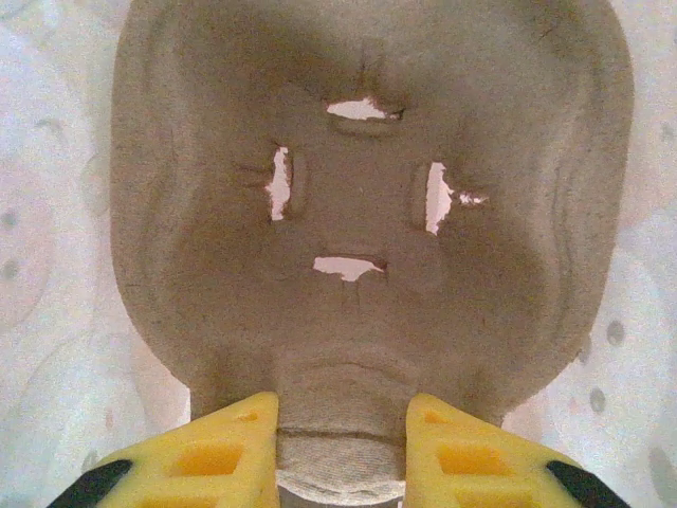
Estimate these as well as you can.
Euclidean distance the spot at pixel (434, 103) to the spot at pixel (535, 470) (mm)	82
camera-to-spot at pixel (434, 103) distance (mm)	104
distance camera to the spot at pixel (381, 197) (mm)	113
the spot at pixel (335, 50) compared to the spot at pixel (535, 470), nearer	spot at pixel (535, 470)
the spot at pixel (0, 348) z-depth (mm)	175
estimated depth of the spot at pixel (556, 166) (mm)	86
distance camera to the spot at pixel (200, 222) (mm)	91
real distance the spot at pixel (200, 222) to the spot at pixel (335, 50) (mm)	51
